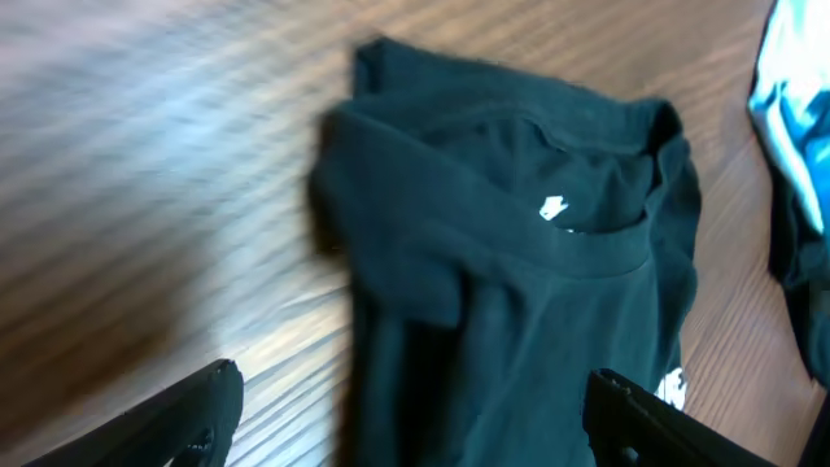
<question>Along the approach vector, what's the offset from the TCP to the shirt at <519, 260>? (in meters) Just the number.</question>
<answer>0.061</answer>
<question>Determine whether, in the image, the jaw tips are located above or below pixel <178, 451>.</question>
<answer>above</answer>
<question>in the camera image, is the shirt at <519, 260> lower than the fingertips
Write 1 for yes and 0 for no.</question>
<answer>0</answer>
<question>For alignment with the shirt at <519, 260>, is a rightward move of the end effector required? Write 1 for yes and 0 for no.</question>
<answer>1</answer>
